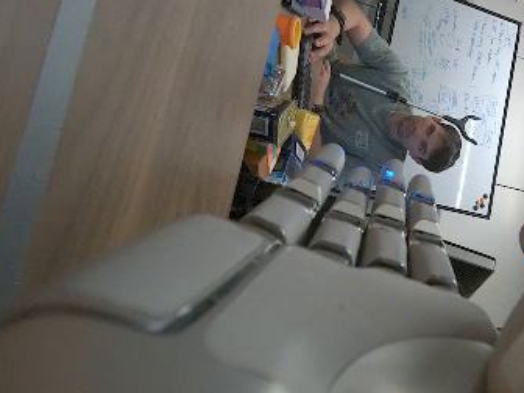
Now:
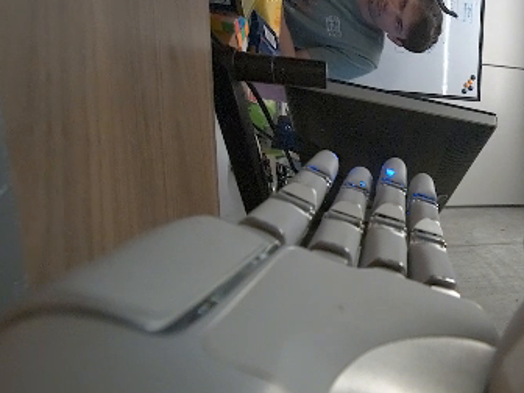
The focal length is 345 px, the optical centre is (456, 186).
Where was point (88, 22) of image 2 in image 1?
[126, 194]
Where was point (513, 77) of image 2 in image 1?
out of view
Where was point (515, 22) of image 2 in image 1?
out of view
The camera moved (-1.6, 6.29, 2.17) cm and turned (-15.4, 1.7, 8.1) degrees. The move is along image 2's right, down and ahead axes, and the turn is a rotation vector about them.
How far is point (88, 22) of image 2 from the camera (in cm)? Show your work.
In image 1: (126, 194)
Lens distortion: small, but non-square pixels can throw off triangulation
Estimated depth ~ 19.9 cm
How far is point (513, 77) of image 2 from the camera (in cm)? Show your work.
In image 1: out of view, so can't triangulate
Estimated depth ~ 238.0 cm
